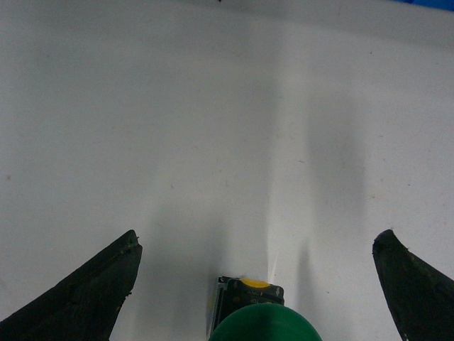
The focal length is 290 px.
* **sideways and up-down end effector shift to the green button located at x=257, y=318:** left 1 mm, down 11 mm
